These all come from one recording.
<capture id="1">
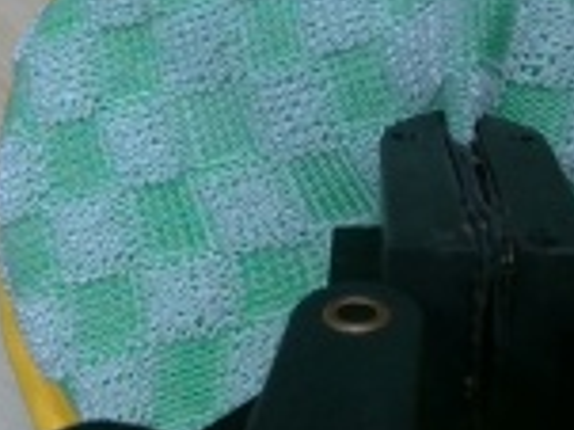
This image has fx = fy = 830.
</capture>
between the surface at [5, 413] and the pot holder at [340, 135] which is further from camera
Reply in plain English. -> I think the surface at [5, 413].
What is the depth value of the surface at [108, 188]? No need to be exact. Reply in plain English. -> Looks like 13 cm.
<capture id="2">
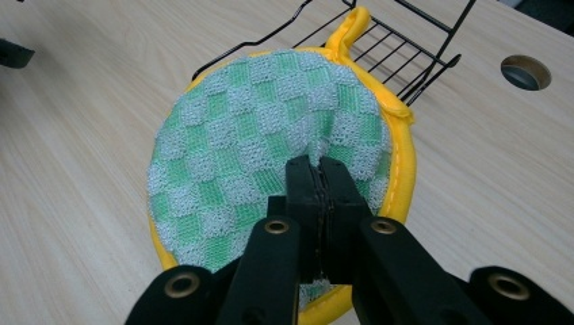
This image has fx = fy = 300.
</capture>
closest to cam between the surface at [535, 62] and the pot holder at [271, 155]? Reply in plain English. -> Closer: the pot holder at [271, 155]
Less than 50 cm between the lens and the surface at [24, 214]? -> Yes.
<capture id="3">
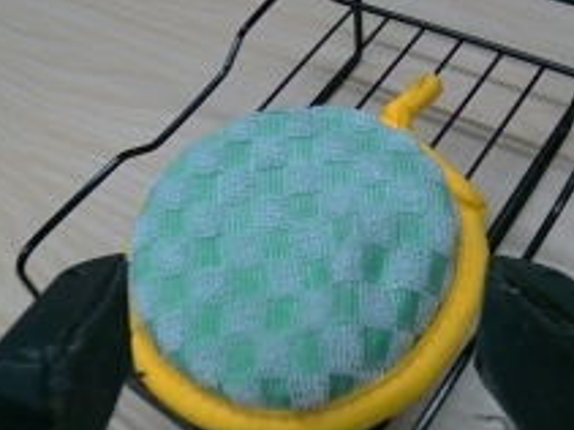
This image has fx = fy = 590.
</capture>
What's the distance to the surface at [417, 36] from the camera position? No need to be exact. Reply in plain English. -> It's roughly 29 cm from the lens.
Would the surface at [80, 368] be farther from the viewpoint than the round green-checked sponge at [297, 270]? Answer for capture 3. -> No.
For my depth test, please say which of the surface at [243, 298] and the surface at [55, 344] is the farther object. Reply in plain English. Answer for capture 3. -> The farther one is the surface at [243, 298].
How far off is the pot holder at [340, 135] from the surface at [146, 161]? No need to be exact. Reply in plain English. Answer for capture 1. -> Estimated: 3 cm.
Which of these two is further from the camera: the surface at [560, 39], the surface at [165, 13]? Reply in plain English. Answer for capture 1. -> It would be the surface at [165, 13].
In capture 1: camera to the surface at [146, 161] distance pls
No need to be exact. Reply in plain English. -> That's 13 cm.
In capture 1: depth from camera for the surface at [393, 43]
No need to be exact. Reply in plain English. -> Roughly 12 cm.
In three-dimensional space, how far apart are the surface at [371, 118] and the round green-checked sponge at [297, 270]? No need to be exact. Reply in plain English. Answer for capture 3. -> It's about 6 cm.
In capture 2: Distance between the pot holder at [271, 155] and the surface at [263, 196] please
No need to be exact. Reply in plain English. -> The distance is about 2 cm.
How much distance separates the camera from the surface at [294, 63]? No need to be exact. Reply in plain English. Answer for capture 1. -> The surface at [294, 63] sits about 12 cm away.
